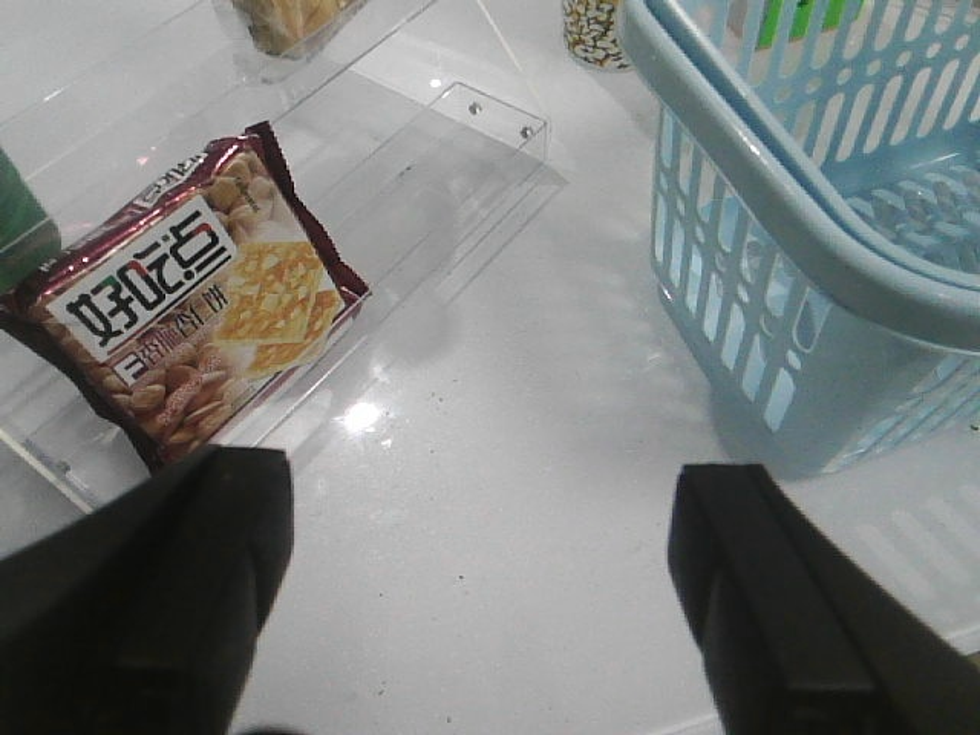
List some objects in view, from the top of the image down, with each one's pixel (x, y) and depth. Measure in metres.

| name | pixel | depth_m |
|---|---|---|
| clear plastic tray | [415, 135] | 0.546 |
| green object | [28, 238] | 0.328 |
| light blue plastic basket | [816, 248] | 0.231 |
| brown snack bag | [216, 280] | 0.357 |

